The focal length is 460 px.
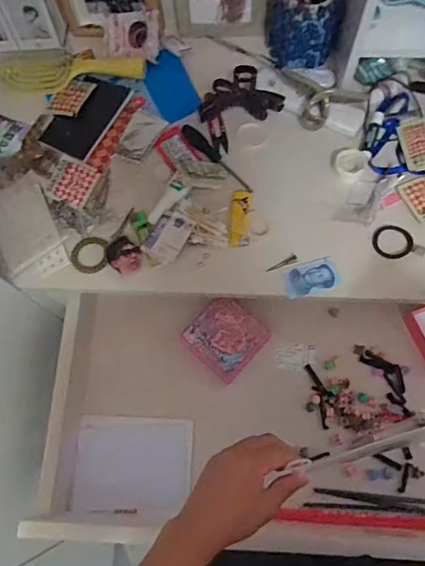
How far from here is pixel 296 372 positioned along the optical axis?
652 mm

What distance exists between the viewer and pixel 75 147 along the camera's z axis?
2.114 ft

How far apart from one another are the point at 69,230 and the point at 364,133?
1.394 ft

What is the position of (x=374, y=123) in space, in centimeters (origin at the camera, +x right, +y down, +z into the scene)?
(22.3, -22.1, 63.2)

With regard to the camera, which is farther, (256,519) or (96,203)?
(96,203)

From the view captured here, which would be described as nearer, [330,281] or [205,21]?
[330,281]

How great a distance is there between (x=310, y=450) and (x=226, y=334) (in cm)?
19.3

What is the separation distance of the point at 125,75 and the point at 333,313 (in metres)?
0.471

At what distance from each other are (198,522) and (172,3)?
0.689 metres

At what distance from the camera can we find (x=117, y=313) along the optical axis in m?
0.702

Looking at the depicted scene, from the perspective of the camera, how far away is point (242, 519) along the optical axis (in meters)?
0.396

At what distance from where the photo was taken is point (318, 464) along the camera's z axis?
0.610 m

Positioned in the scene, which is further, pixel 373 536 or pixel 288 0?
pixel 288 0

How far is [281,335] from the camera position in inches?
27.86

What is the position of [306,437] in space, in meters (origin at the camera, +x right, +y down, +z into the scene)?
(0.128, 0.209, 0.623)

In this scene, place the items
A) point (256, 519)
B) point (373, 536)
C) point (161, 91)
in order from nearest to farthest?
point (256, 519), point (373, 536), point (161, 91)

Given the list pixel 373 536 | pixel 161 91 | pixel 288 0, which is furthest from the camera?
pixel 161 91

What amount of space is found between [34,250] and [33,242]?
0.036ft

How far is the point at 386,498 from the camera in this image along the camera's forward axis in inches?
23.38

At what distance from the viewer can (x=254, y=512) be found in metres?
0.402

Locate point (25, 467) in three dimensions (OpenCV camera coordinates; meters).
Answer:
(-0.247, 0.244, 0.607)

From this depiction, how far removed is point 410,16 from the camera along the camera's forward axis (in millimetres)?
582

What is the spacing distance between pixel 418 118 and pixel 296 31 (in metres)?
0.209
